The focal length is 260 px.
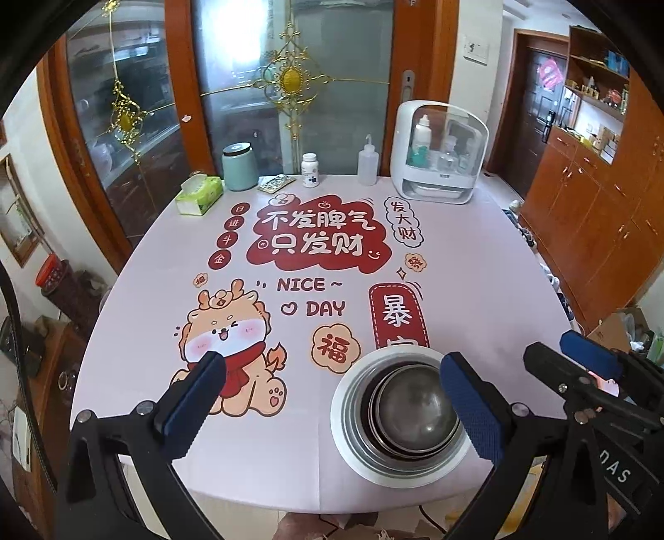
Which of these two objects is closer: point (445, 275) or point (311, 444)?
point (311, 444)

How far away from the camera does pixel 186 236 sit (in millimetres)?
603

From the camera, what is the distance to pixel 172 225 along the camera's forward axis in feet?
2.093

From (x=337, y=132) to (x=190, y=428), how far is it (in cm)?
85.6

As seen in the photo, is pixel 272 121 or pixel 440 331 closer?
pixel 440 331

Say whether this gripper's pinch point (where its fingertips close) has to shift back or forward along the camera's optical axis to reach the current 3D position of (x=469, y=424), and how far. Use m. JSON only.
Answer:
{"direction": "back", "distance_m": 0.055}

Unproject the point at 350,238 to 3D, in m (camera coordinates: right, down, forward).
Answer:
(0.046, -0.101, 0.592)

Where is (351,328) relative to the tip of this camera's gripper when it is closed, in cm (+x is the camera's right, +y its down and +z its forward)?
(3.6, 4.7, 30.7)

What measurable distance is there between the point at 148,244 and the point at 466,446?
0.854 m

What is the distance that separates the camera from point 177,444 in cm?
6.1

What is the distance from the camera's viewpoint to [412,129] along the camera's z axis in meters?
0.568

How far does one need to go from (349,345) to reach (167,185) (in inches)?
39.48

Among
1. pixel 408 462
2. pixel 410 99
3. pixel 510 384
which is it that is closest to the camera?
pixel 408 462

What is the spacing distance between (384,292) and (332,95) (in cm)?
61.6

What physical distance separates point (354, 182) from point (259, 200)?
0.992 ft

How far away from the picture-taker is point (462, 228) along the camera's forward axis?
631mm

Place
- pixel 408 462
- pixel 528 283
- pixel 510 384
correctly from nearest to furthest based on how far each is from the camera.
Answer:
pixel 408 462
pixel 510 384
pixel 528 283

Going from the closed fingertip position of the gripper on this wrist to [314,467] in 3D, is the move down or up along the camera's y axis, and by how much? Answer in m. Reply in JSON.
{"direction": "down", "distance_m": 0.223}

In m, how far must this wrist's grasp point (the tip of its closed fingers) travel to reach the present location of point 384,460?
0.226

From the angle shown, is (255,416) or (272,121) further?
(272,121)

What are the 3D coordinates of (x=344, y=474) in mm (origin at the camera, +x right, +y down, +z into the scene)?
(19, 267, 279)

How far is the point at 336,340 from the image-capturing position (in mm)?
421

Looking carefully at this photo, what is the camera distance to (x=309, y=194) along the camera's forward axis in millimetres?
720

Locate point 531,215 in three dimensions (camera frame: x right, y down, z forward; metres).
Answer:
(1.825, -0.598, 1.723)

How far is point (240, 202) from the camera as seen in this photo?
69.9cm

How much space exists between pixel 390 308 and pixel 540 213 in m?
2.152

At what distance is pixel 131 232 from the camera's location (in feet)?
3.402
